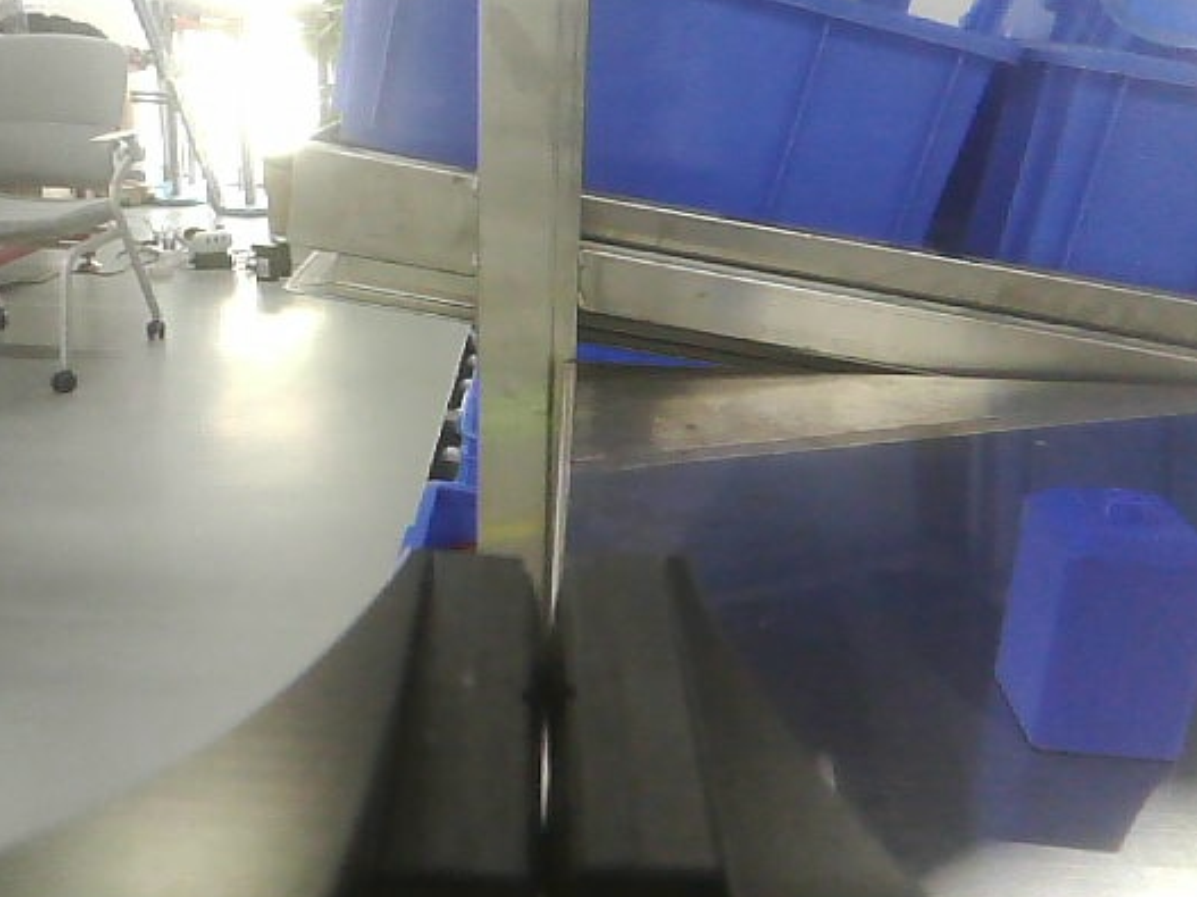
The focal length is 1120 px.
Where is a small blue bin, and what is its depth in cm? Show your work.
Pixel: (1118, 580)
Opposite edges: (1086, 751), (1132, 492)
Size in the image = √((1132 − 1086)² + (751 − 492)²) = 263 px
True size ≈ 8.1 cm
Depth = focal length × true size ÷ size in the image = 1120 × 8.1 ÷ 263 = 34.5 cm
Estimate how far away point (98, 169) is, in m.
2.988
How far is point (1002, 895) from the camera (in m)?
0.290
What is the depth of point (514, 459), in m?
0.727
